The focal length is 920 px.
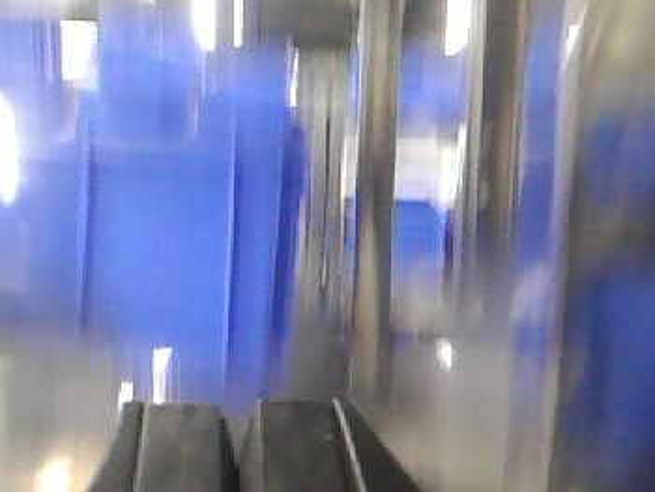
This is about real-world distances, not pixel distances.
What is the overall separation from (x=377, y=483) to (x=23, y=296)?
618 mm

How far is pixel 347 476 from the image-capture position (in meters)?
0.095

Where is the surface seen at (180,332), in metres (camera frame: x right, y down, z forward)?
(-0.101, 0.060, 0.633)

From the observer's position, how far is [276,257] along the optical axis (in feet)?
2.123

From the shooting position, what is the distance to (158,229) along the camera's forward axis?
2.095 feet

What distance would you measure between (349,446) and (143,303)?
1.804ft

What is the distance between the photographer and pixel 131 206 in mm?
640

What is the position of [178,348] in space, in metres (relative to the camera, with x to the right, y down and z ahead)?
(-0.103, 0.072, 0.633)

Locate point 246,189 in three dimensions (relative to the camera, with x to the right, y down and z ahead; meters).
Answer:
(-0.057, -0.040, 0.648)

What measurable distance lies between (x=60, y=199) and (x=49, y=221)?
19mm

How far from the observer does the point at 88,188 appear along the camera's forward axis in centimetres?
64.2

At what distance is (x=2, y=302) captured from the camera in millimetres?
673

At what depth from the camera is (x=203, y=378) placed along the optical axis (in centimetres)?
63.2

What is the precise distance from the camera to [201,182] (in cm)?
64.3

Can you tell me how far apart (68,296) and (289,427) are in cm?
56.5

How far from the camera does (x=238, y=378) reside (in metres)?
0.635
